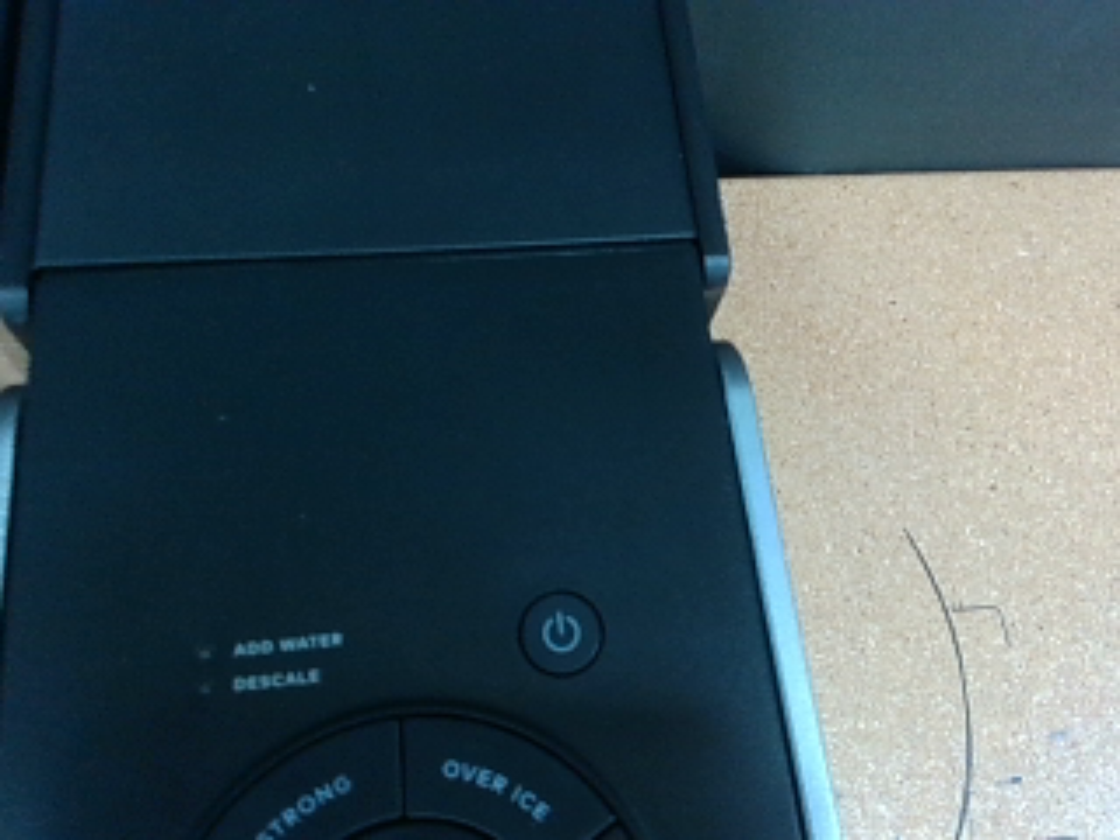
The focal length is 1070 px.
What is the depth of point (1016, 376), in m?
0.529
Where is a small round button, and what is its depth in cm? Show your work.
Position in the image: (561, 628)
Endpoints: (561, 593), (561, 673)
Size in pixels = 673 - 593 = 80 px
Actual size ≈ 1.1 cm
Depth = focal length * actual size / size in pixels = 1070 * 1.1 / 80 = 14.7 cm
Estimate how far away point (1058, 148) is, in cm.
55.3
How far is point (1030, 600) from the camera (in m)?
0.486
